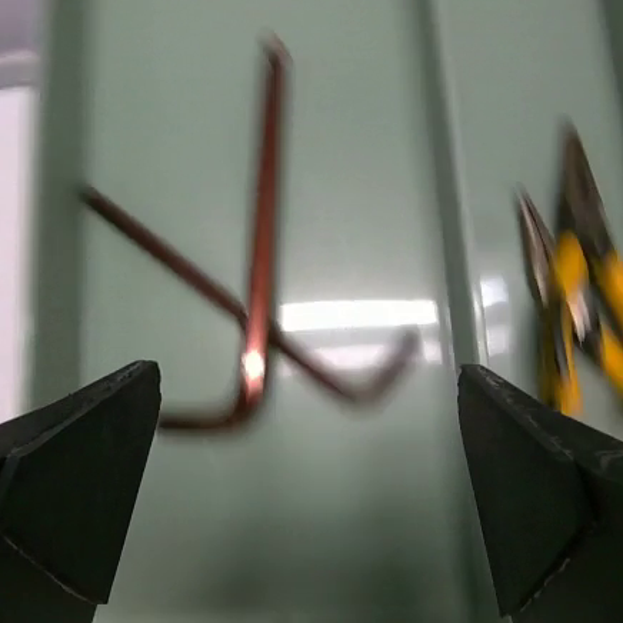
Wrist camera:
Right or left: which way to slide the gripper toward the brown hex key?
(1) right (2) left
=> 2
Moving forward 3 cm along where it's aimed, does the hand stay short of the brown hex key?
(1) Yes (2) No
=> 1
